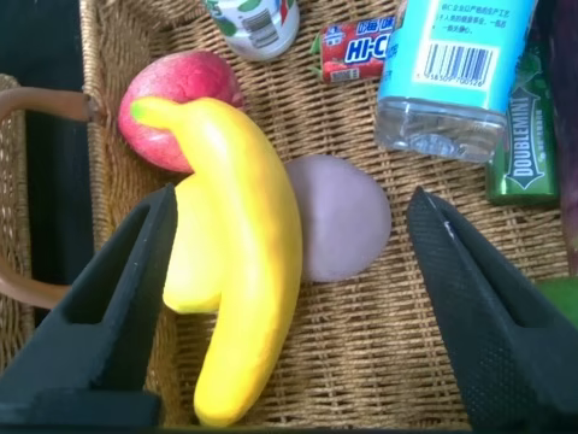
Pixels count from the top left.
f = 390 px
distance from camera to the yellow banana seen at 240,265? roughly 7.1 inches
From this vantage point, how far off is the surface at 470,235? roughly 4.0 inches
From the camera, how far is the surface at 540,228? roughly 8.5 inches
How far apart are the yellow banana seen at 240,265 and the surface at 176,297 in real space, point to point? roughly 2.0 inches
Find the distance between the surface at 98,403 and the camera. roughly 2.4 inches
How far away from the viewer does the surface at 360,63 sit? roughly 9.2 inches
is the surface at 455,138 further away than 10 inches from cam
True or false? false
